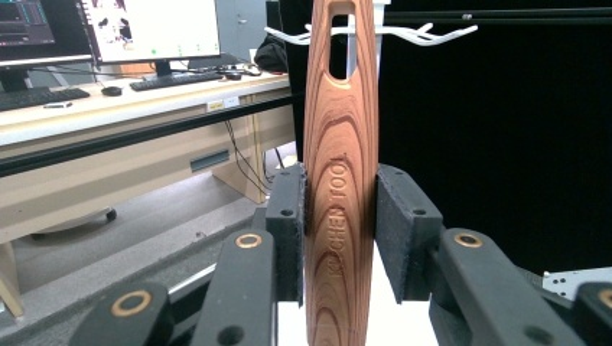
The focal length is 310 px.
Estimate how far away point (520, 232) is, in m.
1.141
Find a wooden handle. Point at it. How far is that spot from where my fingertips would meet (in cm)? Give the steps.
Where the fingertips would meet: at (332, 193), depth: about 11.4 cm
Wooden handle: at (341, 126), depth: about 9.3 cm
Forward = object depth - fingertip depth = 9.3 - 11.4 = -2.1 cm
Right of the fingertips: about 0.1 cm
Down from the fingertips: about -2.2 cm
Distance = sqrt(forward^2 + right^2 + down^2) = sqrt((-2.1)^2 + 0.1^2 + (-2.2)^2) = 3.0 cm
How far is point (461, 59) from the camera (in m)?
1.093
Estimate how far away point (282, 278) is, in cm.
7.9
